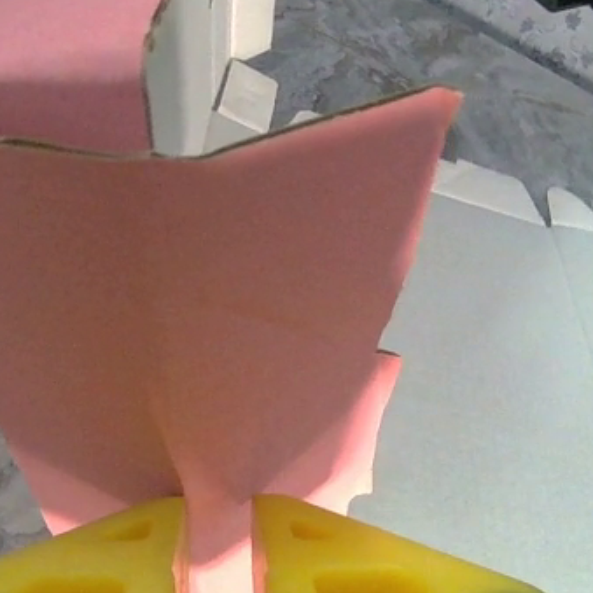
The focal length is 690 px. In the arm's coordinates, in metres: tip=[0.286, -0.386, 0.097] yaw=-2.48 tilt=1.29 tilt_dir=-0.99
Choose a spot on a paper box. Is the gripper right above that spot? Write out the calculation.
Paper box: pixel (149, 310)
Going straight down, the gripper lands at: (217, 534)
Error right in the image ~ -0.018 m
Error up in the image ~ 0.000 m
Image right, in the arm's axes = (cos(yaw), sin(yaw)) = (cos(-2.48), sin(-2.48)) = (-0.789, -0.614)
Image up, in the arm's axes = (-sin(yaw), cos(yaw)) = (0.614, -0.789)
Move = error right * image right + error up * image up = -0.018 * (-0.789, -0.614) + 0.000 * (0.614, -0.789) = (0.014, 0.011) m
New position = tip + move = (0.286, -0.386) + (0.014, 0.011) = (0.300, -0.375) m
Distance to move = sqrt(0.014**2 + 0.011**2) = 0.018 m
Lined up (within 0.02 m)? 0.018 < 0.02, so yes
